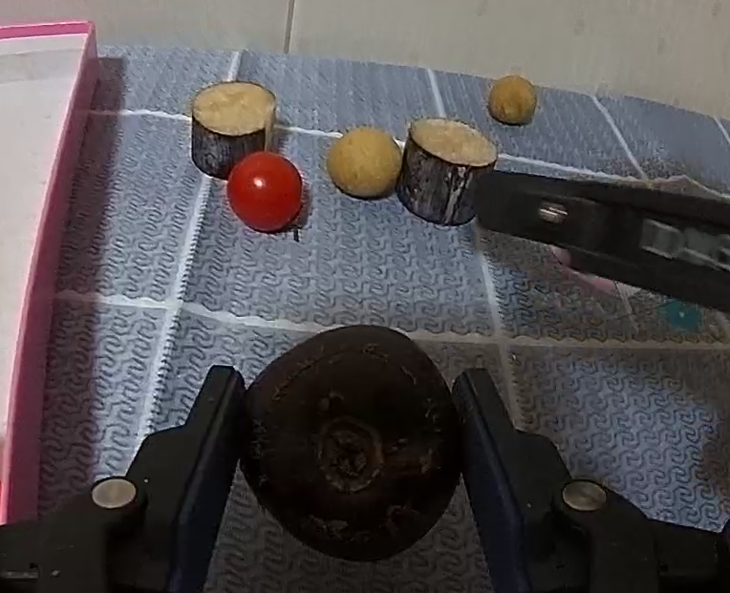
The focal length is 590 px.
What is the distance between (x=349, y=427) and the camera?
0.11m

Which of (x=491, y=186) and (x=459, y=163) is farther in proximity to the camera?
(x=459, y=163)

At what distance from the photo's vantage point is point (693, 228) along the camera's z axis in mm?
91

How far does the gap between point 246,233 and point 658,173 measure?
0.21 meters

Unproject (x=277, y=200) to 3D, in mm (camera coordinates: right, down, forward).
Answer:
(-29, -32, 191)

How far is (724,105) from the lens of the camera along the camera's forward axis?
0.35 m

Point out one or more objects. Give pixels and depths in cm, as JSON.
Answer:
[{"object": "dark round fruit", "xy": [351, 444], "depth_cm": 10.6}, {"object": "pink-rimmed tray", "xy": [42, 231], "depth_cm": 14.5}]

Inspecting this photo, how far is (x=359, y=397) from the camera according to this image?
0.11 meters

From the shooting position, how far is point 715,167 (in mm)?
298

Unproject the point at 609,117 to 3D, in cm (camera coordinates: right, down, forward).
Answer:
(14.2, -10.0, 30.8)

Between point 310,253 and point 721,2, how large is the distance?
0.31 m

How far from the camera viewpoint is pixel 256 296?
18.3 centimetres

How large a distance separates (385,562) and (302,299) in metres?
0.09

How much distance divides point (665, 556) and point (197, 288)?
0.491ft

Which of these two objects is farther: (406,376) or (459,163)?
(459,163)

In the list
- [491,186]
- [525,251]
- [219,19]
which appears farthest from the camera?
[219,19]

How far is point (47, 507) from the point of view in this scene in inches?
4.92

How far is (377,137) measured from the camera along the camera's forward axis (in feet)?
0.70
